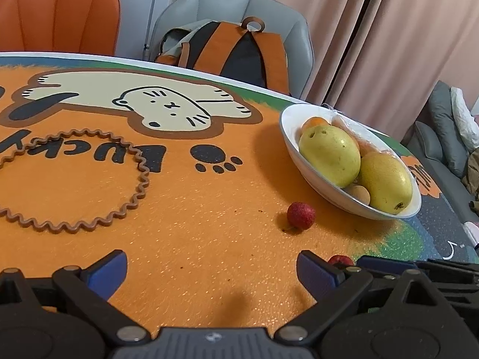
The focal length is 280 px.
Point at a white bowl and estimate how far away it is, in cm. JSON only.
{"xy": [294, 115], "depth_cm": 32.9}
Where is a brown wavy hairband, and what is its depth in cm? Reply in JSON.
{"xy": [144, 182], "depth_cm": 22.8}
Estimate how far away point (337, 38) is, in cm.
128.6
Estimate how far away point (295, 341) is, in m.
0.057
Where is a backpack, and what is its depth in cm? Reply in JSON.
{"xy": [228, 49], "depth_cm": 65.3}
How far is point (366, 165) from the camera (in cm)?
26.8
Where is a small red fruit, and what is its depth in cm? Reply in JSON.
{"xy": [300, 213], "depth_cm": 22.3}
